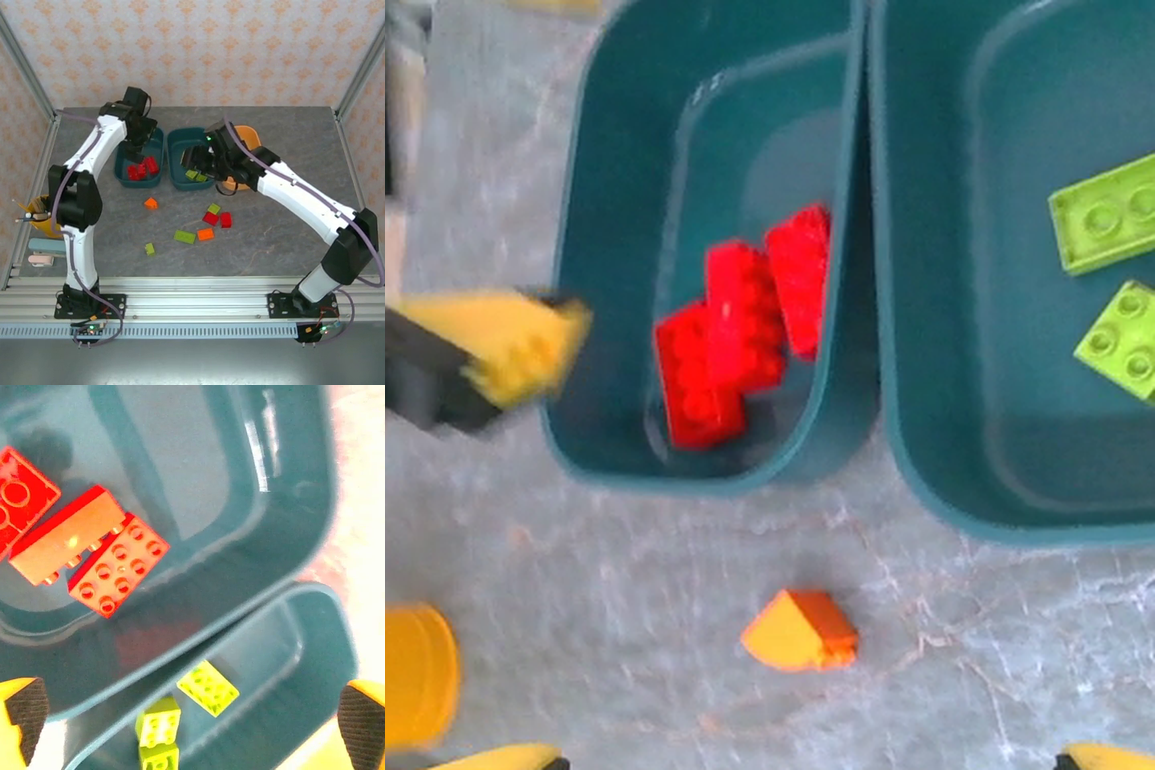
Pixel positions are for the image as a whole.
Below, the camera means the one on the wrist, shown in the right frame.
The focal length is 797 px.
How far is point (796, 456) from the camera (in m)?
0.303
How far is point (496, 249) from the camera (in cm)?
53.0
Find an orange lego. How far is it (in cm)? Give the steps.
Location: (800, 631)
Endpoints: (743, 631), (855, 631)
Size in pixels = 855 − 743 = 112 px
Real size ≈ 4.8 cm
Depth = focal length × real size / size in pixels = 797 × 4.8 / 112 = 34.2 cm
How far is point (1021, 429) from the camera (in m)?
0.315
